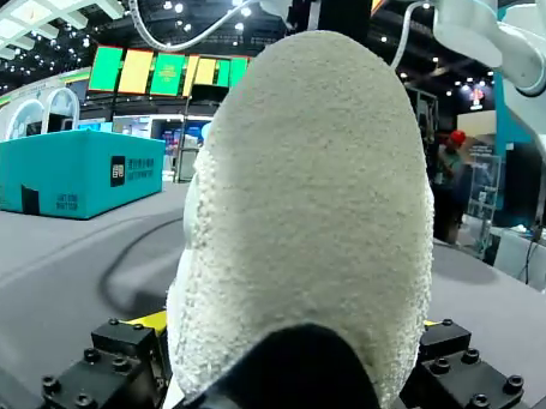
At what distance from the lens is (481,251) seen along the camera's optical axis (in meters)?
1.579

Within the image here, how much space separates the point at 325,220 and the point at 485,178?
7.818 feet

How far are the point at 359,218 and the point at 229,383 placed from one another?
53 mm

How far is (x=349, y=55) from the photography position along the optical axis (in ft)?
0.227

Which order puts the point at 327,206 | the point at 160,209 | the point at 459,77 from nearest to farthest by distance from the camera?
the point at 327,206
the point at 160,209
the point at 459,77

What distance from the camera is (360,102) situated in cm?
6.7

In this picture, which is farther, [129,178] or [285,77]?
[129,178]

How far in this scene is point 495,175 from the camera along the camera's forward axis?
143.8 centimetres

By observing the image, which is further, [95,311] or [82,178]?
[82,178]

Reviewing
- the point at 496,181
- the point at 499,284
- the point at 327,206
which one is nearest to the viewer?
the point at 327,206

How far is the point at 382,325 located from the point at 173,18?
20.161 ft

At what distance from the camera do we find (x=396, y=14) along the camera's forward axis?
3.477m

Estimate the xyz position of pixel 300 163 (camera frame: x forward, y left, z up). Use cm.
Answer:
(6.4, -0.7, 1.0)

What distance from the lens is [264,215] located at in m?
0.062

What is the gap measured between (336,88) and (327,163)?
0.024 meters

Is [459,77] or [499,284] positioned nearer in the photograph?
[499,284]

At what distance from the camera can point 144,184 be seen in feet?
1.783

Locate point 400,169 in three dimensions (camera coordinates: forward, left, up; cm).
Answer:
(6.5, -3.5, 1.0)

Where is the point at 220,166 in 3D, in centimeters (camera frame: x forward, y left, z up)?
(6.6, 1.4, 1.0)

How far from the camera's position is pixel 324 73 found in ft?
0.222

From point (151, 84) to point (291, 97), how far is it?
5.896 m

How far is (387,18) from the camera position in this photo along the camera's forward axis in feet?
12.028

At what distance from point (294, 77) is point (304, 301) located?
0.061 m
